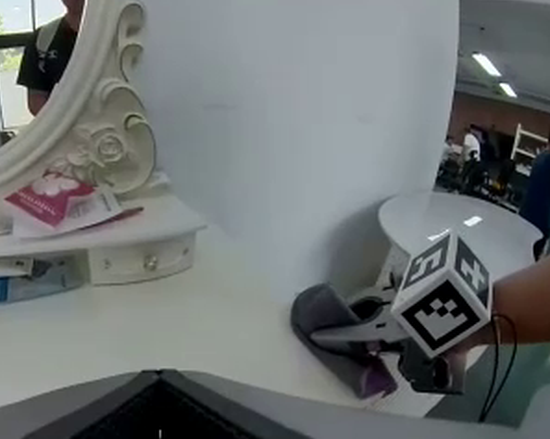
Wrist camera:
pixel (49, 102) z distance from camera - 29.1 cm
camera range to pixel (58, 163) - 33.4 cm
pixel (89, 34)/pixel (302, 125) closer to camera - pixel (89, 34)
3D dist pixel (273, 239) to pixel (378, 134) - 49.3 cm
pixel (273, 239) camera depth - 78.1 cm
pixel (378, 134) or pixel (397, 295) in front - pixel (397, 295)
